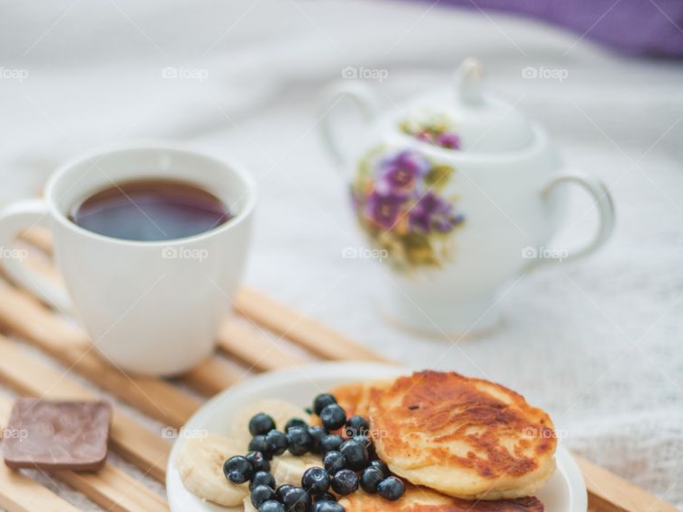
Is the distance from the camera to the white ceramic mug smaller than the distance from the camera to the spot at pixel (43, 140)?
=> yes
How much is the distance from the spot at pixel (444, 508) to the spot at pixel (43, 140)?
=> Estimated: 42.5 cm.
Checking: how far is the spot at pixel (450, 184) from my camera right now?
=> Its depth is about 68.8 cm.
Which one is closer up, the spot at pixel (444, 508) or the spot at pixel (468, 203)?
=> The spot at pixel (444, 508), by the look of it.
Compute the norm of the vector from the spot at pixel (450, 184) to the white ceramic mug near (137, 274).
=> Looks like 16.4 cm.
